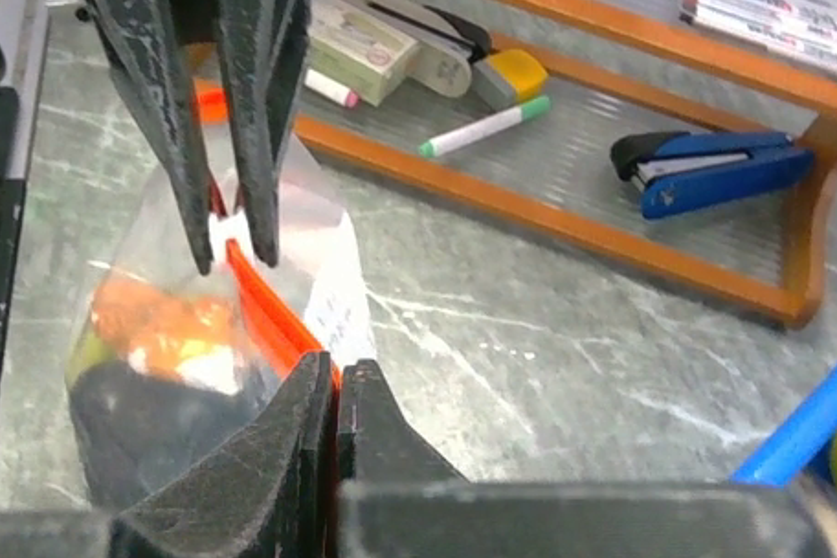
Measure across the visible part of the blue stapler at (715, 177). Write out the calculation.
Actual span ≈ 5.2 cm
Endpoints: (707, 135), (721, 203)
Apparent span = √((721 - 707)² + (203 - 135)²) = 69 px
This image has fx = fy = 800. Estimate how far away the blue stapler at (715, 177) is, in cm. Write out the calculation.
Distance = focal length · actual span / apparent span = 800 · 5.2 / 69 = 60.3 cm
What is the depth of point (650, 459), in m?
0.487
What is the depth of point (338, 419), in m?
0.111
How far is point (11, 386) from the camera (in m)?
0.458
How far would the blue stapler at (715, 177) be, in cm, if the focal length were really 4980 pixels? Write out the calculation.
Distance = focal length · actual span / apparent span = 4980 · 5.2 / 69 = 375.3 cm
